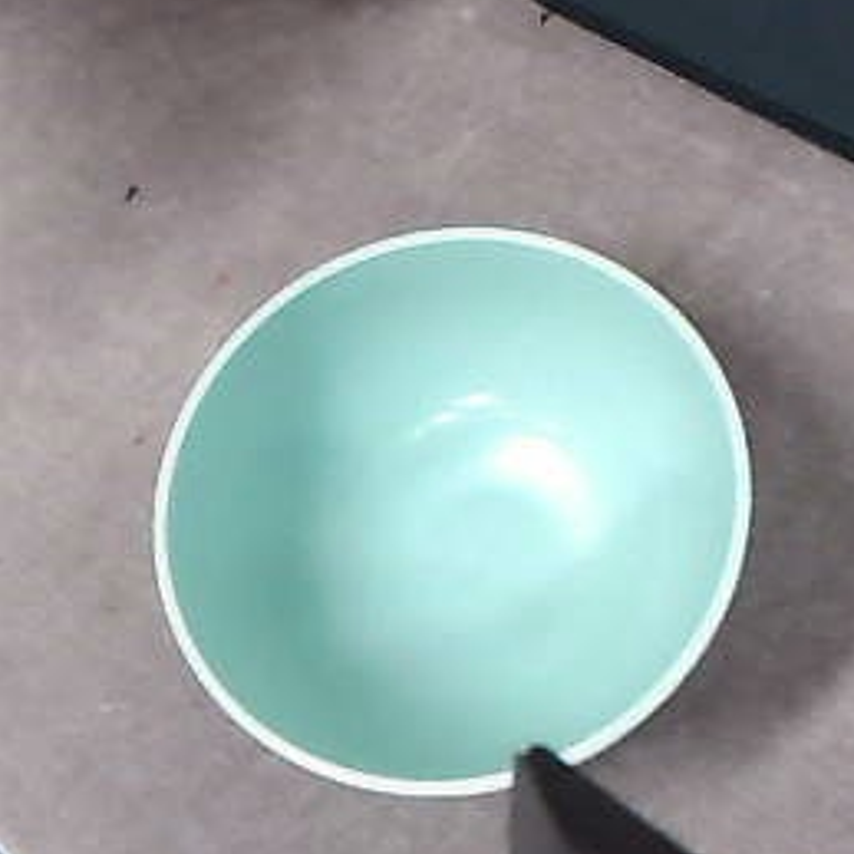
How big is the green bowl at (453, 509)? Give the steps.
True size ≈ 12.6 cm
Opposite edges: (153, 512), (750, 512)
Size in pixels = 750 − 153 = 597 px
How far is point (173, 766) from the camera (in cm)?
35.3
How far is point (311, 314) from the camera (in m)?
0.34
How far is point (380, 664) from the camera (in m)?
0.34
